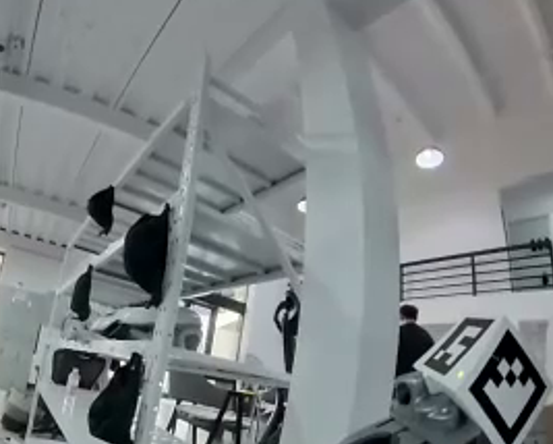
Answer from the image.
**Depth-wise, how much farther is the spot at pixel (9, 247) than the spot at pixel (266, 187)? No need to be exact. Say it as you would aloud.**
two hundred sixteen centimetres

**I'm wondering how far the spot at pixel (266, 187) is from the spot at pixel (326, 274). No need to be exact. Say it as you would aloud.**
seventy-two centimetres

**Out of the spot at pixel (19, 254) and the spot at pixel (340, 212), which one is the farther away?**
the spot at pixel (19, 254)

